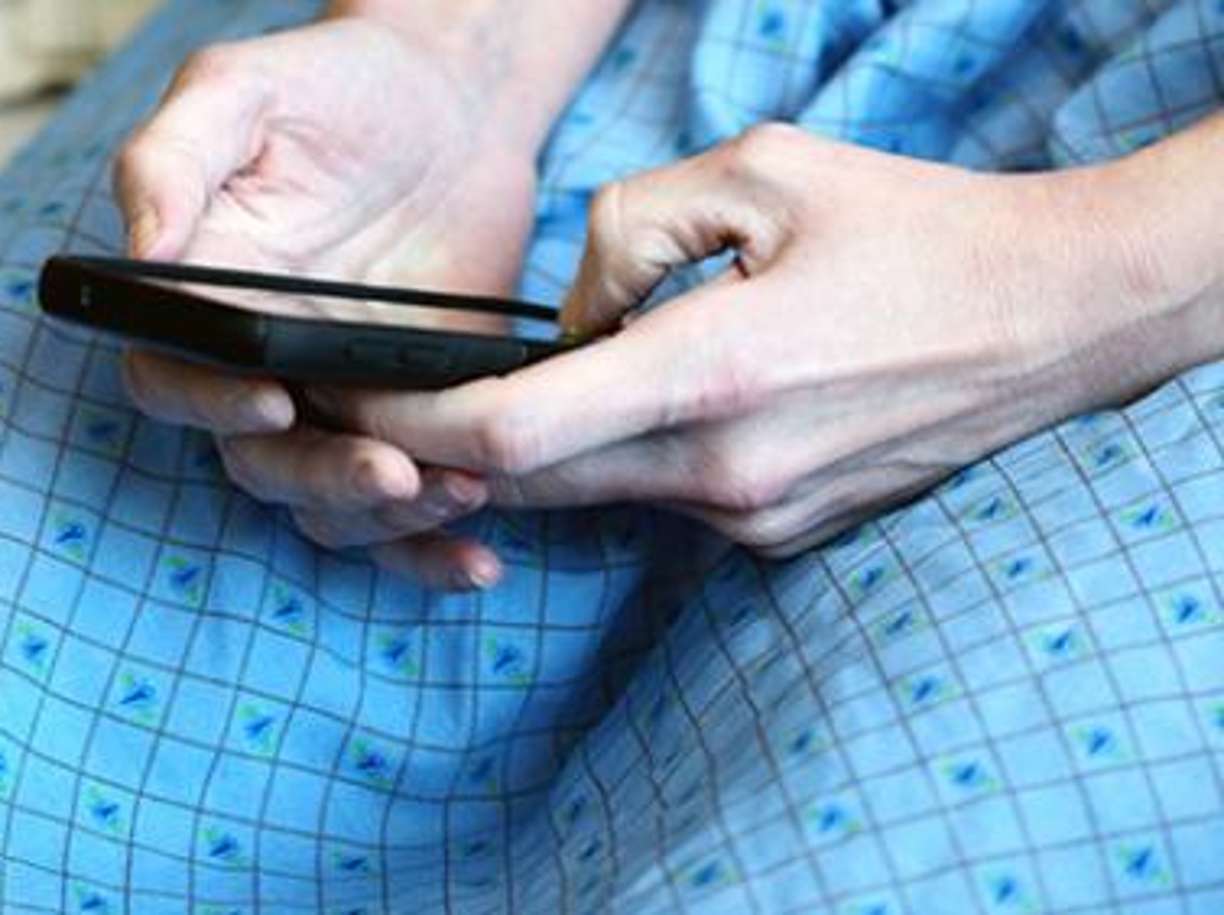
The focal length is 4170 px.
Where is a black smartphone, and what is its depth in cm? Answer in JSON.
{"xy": [293, 326], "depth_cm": 88.0}
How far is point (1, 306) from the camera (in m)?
1.038
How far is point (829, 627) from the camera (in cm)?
92.4
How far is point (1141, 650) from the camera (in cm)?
88.5
